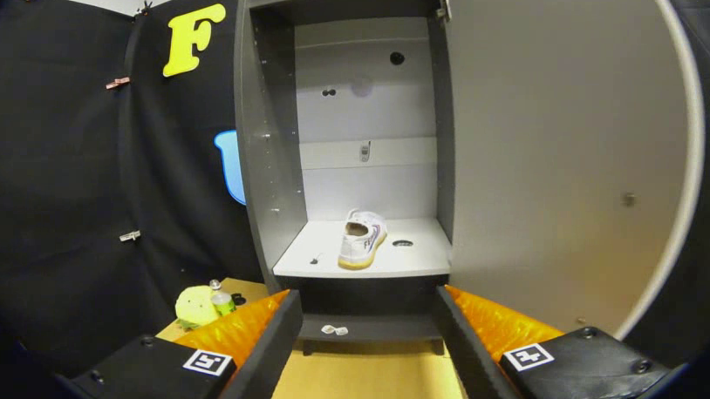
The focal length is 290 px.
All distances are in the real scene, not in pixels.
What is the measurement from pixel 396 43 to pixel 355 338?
2.519 ft

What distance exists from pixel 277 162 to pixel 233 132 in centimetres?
38.2

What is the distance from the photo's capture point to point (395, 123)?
65.6 centimetres

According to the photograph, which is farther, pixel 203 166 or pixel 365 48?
pixel 203 166

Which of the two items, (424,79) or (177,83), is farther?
(177,83)

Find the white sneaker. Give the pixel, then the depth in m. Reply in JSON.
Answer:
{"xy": [362, 240], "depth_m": 0.501}

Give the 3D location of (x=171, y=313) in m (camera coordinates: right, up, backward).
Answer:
(-0.746, -0.551, -0.899)

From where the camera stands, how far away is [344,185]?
2.362ft

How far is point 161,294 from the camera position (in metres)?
0.888

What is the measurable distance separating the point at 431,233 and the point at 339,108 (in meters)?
0.399

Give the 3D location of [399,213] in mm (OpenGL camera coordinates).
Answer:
(113, -41, -731)

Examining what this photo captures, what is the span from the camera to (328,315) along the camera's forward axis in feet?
1.960

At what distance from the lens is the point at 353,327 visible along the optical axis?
21.70 inches

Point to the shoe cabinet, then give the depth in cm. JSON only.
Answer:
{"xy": [265, 136], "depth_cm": 48.5}

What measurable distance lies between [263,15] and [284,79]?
0.591 feet

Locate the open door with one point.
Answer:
(563, 109)

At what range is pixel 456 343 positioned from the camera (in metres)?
0.104

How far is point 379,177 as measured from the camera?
704 millimetres

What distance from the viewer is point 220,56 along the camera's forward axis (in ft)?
2.433

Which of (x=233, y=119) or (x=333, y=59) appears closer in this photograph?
(x=333, y=59)
